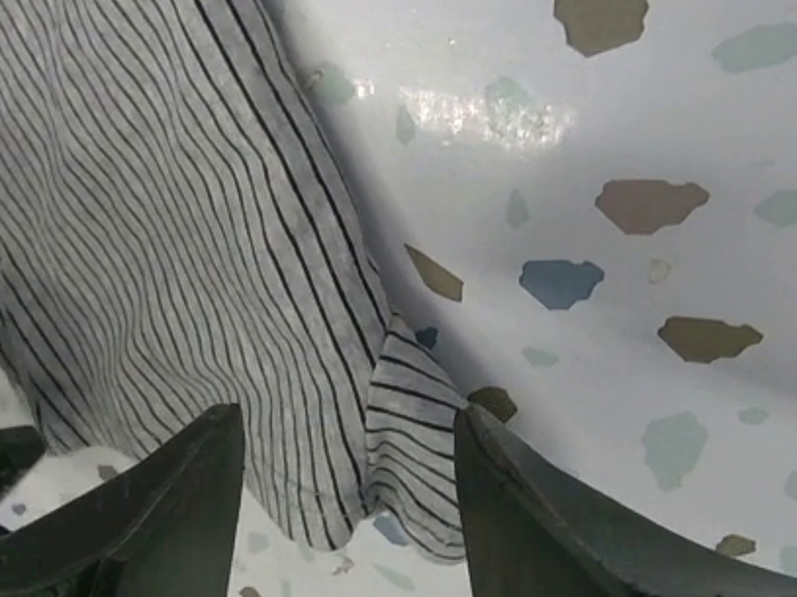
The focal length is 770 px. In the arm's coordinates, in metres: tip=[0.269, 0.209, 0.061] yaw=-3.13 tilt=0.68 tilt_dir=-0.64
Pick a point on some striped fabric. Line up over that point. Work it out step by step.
Striped fabric: at (47, 0)
Going straight down, the gripper lands at: (462, 315)
Error right in the picture ≈ -0.125 m
Error up in the picture ≈ 0.066 m
Picture right, in the arm's axes = (cos(yaw), sin(yaw)) = (cos(-3.13), sin(-3.13)) = (-1.000, -0.012)
Picture up, in the arm's axes = (-sin(yaw), cos(yaw)) = (0.012, -1.000)
Move = error right * picture right + error up * picture up = -0.125 * (-1.000, -0.012) + 0.066 * (0.012, -1.000) = (0.126, -0.065) m
New position = tip + move = (0.269, 0.209) + (0.126, -0.065) = (0.395, 0.144) m
Distance to move = sqrt(0.126^2 + (-0.065)^2) = 0.142 m
Lined up already (within 0.02 m)? 0.142 >= 0.02, so no
